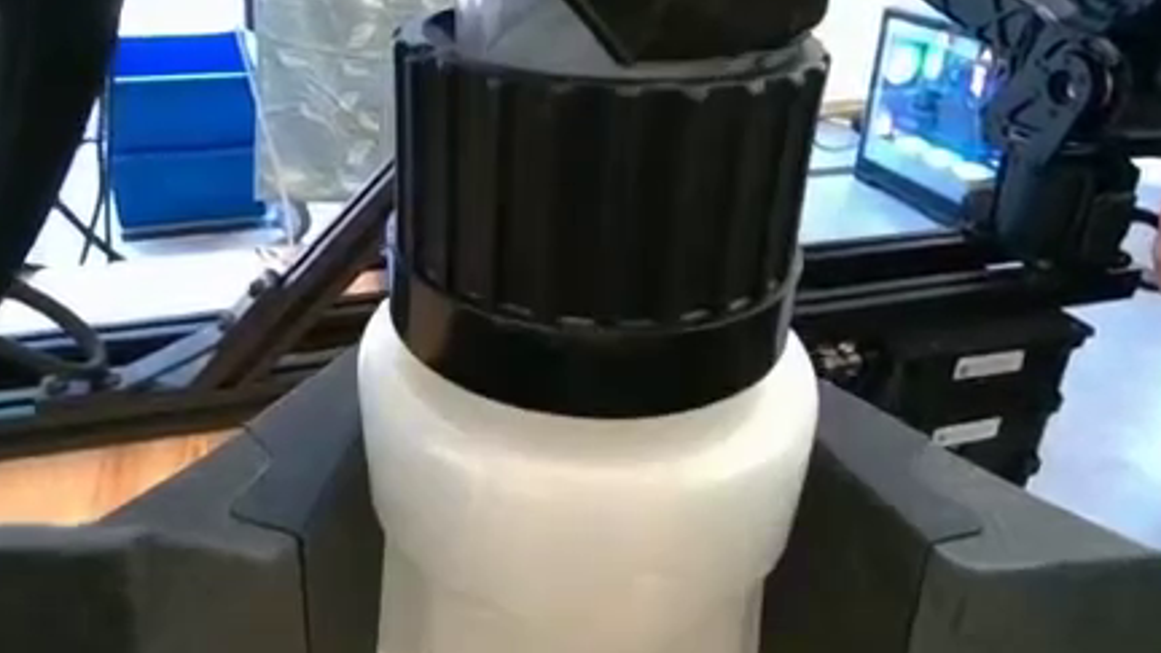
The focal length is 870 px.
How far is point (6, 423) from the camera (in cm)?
33.2
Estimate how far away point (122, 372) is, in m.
0.351
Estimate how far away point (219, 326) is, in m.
0.363
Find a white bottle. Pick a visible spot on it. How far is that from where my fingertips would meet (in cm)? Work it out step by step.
Where the fingertips would meet: pixel (553, 374), depth ≈ 11.0 cm
White bottle: pixel (587, 533), depth ≈ 6.8 cm
Forward = object depth - fingertip depth = 6.8 - 11.0 = -4.2 cm
Right of the fingertips ≈ -0.1 cm
Down from the fingertips ≈ 0.5 cm
Straight-line distance = sqrt(forward^2 + right^2 + down^2) = sqrt((-4.2)^2 + (-0.1)^2 + 0.5^2) = 4.2 cm
